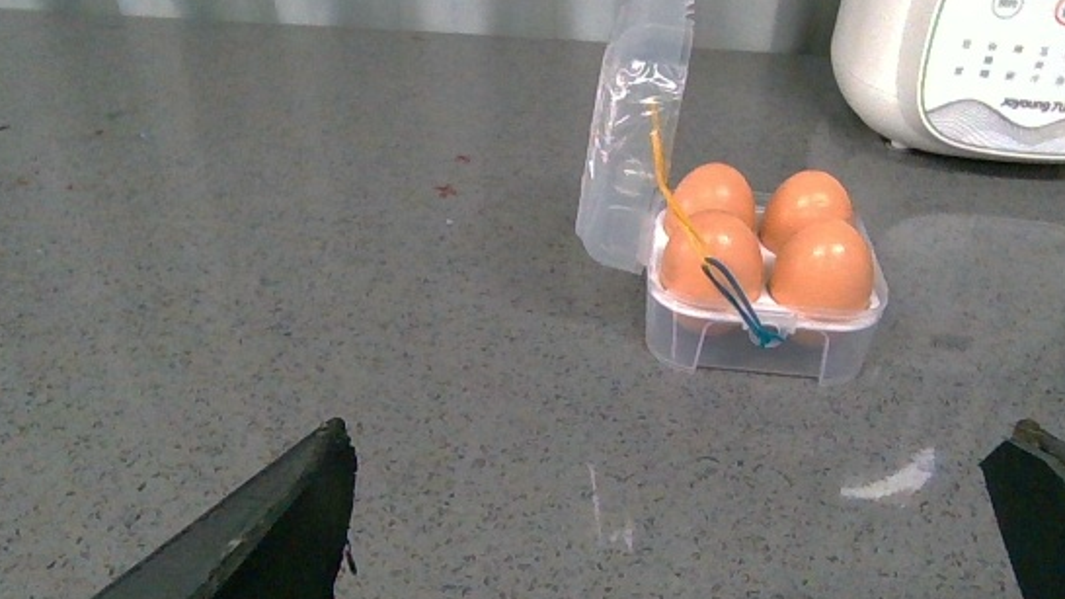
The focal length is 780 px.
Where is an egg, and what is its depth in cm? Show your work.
Position in the image: (808, 196)
Edges: (763, 222), (843, 188)
Size in pixels = √((843 - 763)² + (222 - 188)²) = 87 px
Actual size ≈ 3.9 cm
Distance from the camera = focal length × actual size / size in pixels = 780 × 3.9 / 87 = 35.0 cm
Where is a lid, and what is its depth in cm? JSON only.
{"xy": [627, 82], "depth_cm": 31.6}
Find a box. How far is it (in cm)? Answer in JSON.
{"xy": [623, 239], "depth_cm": 33.0}
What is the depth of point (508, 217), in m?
0.438
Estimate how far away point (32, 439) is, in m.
0.280
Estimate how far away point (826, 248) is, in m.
0.313
